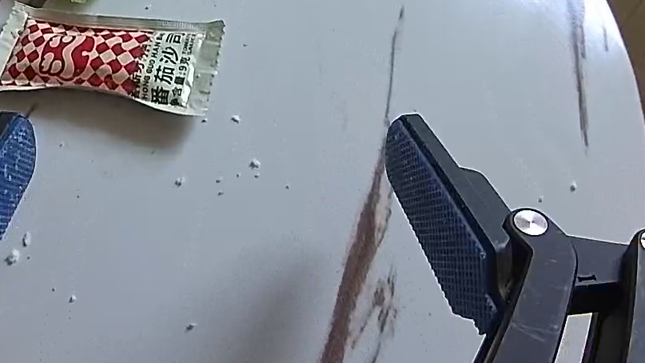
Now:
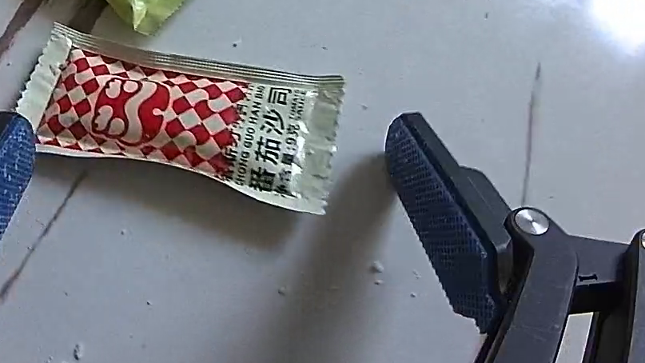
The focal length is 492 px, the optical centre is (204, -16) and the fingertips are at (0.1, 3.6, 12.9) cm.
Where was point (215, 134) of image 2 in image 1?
[125, 65]
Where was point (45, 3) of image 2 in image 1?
out of view
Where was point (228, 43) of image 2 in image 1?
[142, 7]
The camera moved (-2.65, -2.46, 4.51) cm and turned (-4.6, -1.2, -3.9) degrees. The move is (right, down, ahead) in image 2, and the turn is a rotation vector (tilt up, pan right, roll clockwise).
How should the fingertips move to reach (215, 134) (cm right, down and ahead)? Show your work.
Match in image 1: (125, 65)
Lens distortion: small
With the camera's turn undone = (125, 65) rotated by (4.6, 1.2, 3.9) degrees = (132, 20)
Disparity in y = 20 - 134 = -114 px
Pixels from centre = 20 - (-16) = 36 px
Depth = (focal length * move down - pixels from centre * move ahead) / disparity = (492 * (-2.46) - 36 * 4.51) / (-114) = (-1210.32 - 162.36) / (-114) = -1372.68 / (-114) = 12.0 cm
Right of the camera = (x - centre x) * depth / focal length = (215 - 204) * 12.0 / 492 = 0.3 cm
Down from the camera = (y - centre y) * depth / focal length = (134 - (-16)) * 12.0 / 492 = 3.7 cm
Offset = (right, down, depth) - fingertips = (0.3, 3.7, 12.0) - (0.1, 3.6, 12.9) = (0.2, 0.1, -0.9) cm
Between the fingers? yes
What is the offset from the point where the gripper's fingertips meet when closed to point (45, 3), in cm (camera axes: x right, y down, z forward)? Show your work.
Match in image 1: out of view, so can't triangulate
Depth by eye ~ 15.2 cm
Right of the camera ~ -5.1 cm
Down from the camera ~ 0.6 cm
Offset = (right, down, depth) - fingertips = (-5.1, 0.6, 15.2) - (0.1, 3.6, 12.9) = (-5.2, -3.0, 2.3) cm
Between the fingers? no
